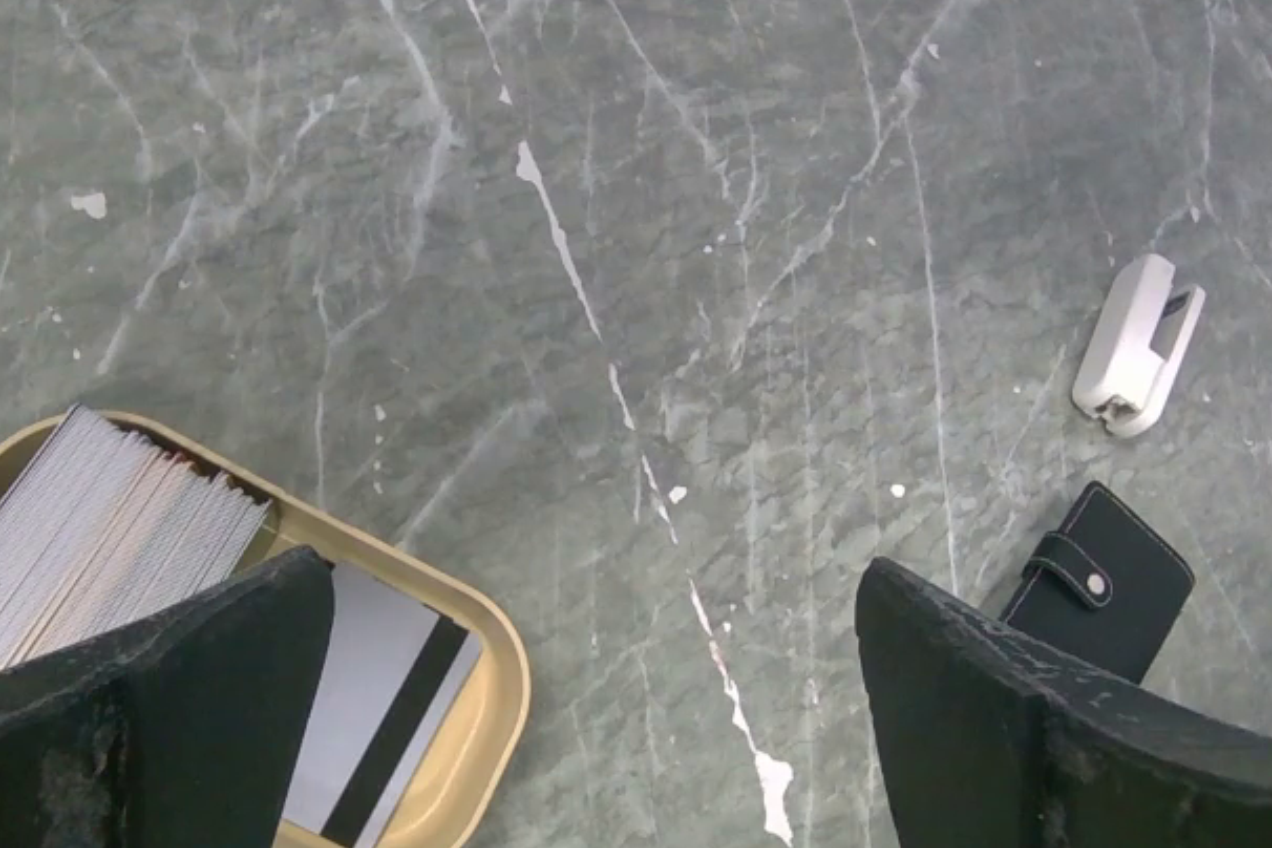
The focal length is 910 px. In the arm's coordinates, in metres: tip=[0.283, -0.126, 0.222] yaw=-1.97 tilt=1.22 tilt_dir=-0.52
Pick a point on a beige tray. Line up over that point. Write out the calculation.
Beige tray: pixel (448, 794)
Spot straight below the gripper: (439, 672)
Offset right in the picture ≈ 0.006 m
Offset up in the picture ≈ -0.042 m
Picture right, in the arm's axes = (cos(yaw), sin(yaw)) = (cos(-1.97), sin(-1.97)) = (-0.389, -0.921)
Picture up, in the arm's axes = (-sin(yaw), cos(yaw)) = (0.921, -0.389)
Move = offset right * picture right + offset up * picture up = 0.006 * (-0.389, -0.921) + (-0.042) * (0.921, -0.389) = (-0.041, 0.011) m
Goal = tip + move = (0.283, -0.126) + (-0.041, 0.011) = (0.242, -0.115) m
Length of the move = sqrt((-0.041)^2 + 0.011^2) = 0.042 m
Already lined up (within 0.02 m)? 0.042 >= 0.02, so no
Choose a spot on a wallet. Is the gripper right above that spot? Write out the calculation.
Wallet: pixel (1096, 605)
Spot straight below the gripper: (439, 672)
Offset right in the picture ≈ 0.298 m
Offset up in the picture ≈ 0.040 m
Picture right, in the arm's axes = (cos(yaw), sin(yaw)) = (cos(-1.97), sin(-1.97)) = (-0.389, -0.921)
Picture up, in the arm's axes = (-sin(yaw), cos(yaw)) = (0.921, -0.389)
Move = offset right * picture right + offset up * picture up = 0.298 * (-0.389, -0.921) + 0.040 * (0.921, -0.389) = (-0.079, -0.290) m
Goal = tip + move = (0.283, -0.126) + (-0.079, -0.290) = (0.204, -0.416) m
Length of the move = sqrt((-0.079)^2 + (-0.290)^2) = 0.301 m
Lined up (within 0.02 m)? 0.301 >= 0.02, so no
